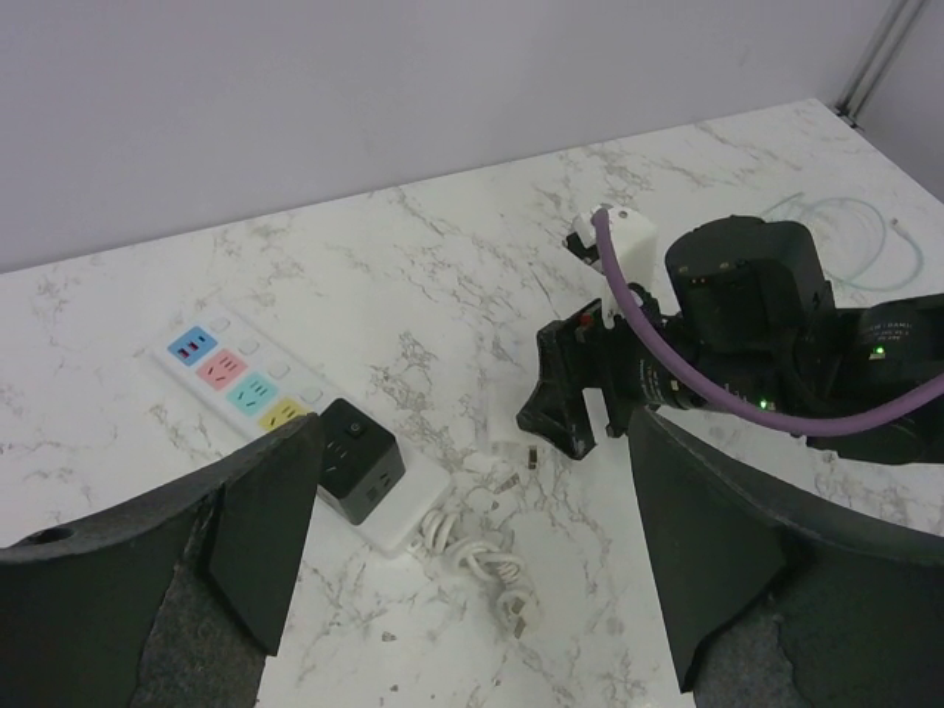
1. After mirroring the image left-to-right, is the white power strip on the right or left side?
right
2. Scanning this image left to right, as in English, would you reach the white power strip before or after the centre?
before
